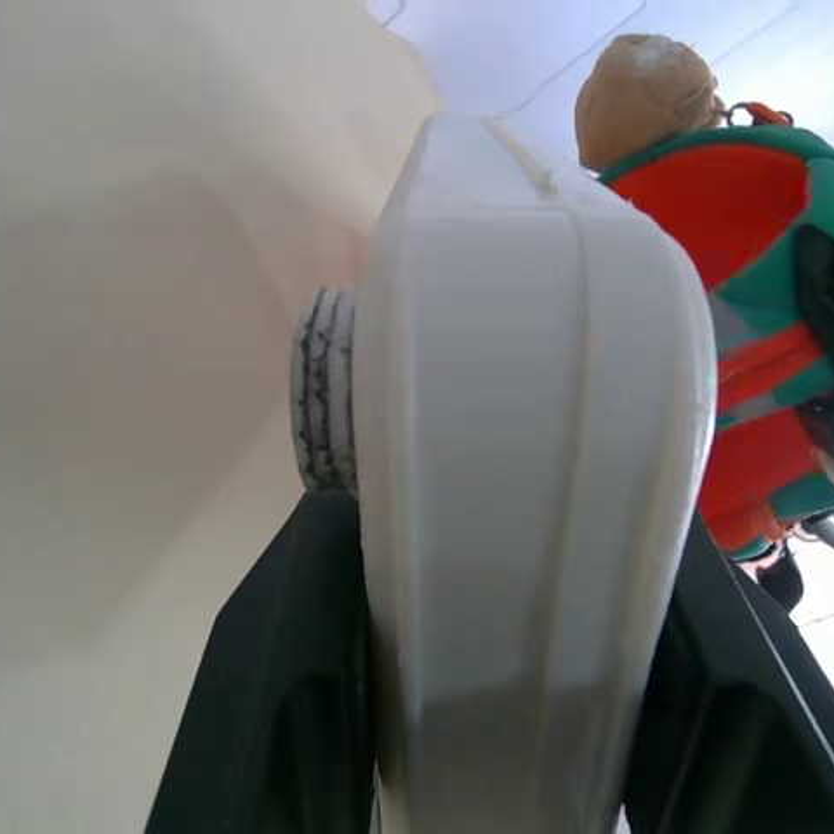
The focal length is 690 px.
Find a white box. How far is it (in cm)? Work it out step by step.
Location: (529, 436)
Endpoints: (358, 474), (701, 474)
Size in pixels = 701 - 358 = 343 px
True size: about 2.8 cm
Distance = focal length * true size / size in pixels = 690 * 2.8 / 343 = 5.6 cm
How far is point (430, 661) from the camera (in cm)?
5.7
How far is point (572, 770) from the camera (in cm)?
6.2
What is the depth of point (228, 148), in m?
0.271
